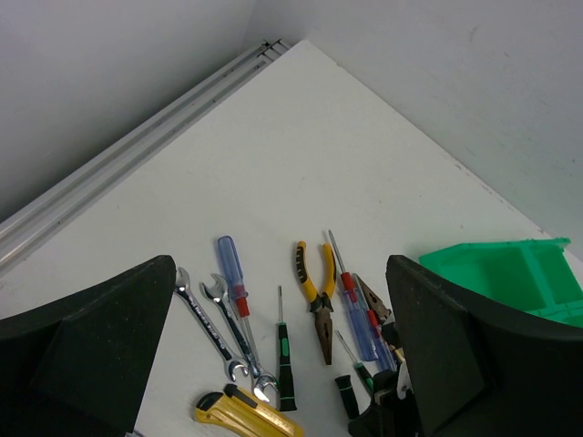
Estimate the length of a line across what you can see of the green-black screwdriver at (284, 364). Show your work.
Real size: about 14.4 cm
Edge pixels: (278, 286), (288, 410)
Size in pixels = sqrt((288 - 278)^2 + (410 - 286)^2) = 124 px
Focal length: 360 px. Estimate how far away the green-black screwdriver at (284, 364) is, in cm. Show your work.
Distance from the camera = focal length * real size / size in pixels = 360 * 14.4 / 124 = 41.8 cm
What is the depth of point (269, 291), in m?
0.45
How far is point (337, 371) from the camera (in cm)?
44.1
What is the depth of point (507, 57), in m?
0.59
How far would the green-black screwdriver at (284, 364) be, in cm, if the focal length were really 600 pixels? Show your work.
Distance from the camera = focal length * real size / size in pixels = 600 * 14.4 / 124 = 69.7 cm
